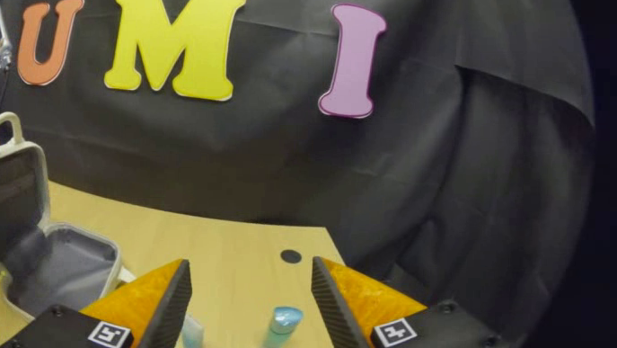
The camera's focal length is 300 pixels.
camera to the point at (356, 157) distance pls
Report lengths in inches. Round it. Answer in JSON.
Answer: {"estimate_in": 32}
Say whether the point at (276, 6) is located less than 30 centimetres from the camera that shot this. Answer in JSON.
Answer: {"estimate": false}
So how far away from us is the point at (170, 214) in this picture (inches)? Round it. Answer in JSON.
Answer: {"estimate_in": 30}
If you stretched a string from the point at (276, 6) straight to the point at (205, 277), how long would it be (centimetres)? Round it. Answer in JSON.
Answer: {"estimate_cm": 74}
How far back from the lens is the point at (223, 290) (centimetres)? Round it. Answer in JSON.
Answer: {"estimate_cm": 55}
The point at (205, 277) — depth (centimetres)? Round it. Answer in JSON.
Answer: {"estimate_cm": 57}
